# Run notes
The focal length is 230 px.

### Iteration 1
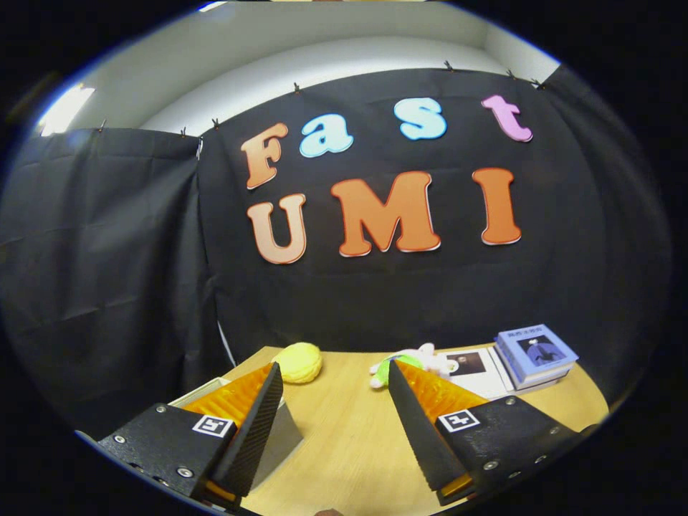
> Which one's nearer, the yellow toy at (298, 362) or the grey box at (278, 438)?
grey box
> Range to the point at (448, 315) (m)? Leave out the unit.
0.77
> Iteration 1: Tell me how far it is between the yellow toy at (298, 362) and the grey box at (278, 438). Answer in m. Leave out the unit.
0.32
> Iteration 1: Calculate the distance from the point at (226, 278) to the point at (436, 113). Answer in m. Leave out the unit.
1.30

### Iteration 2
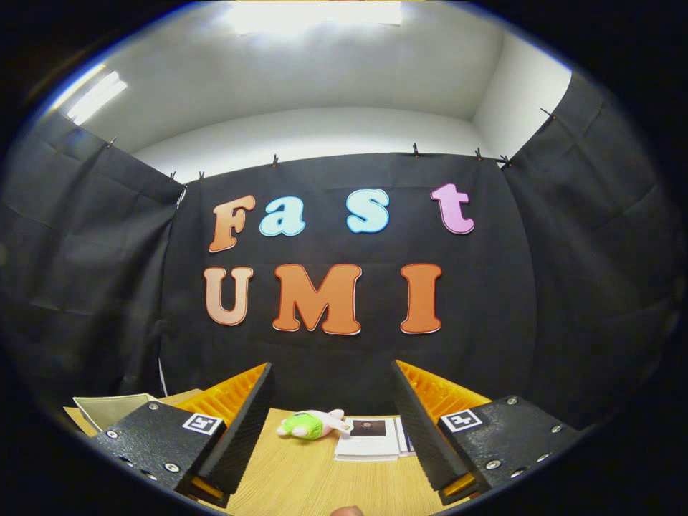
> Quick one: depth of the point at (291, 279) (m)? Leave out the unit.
0.97
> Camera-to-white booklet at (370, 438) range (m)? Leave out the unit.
0.44
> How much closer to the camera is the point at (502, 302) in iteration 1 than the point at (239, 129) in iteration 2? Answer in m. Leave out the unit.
1.17
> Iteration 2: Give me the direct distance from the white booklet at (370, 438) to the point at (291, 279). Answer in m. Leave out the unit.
0.75
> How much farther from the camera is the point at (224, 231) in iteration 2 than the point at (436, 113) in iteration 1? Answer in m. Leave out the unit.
0.42
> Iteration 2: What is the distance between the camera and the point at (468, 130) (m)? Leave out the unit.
1.72
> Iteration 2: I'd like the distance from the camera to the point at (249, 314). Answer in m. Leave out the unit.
0.94
